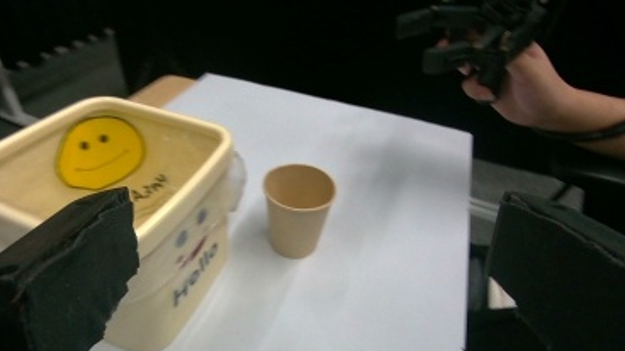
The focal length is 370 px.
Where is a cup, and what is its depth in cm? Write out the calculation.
Location: (299, 189)
Edge pixels: (299, 165), (299, 256)
Size in the image = 256 - 165 = 91 px
Physical size ≈ 9.8 cm
Distance = focal length * physical size / size in the image = 370 * 9.8 / 91 = 39.8 cm
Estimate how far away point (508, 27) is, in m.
0.36
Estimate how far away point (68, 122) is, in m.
0.33
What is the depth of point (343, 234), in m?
0.43
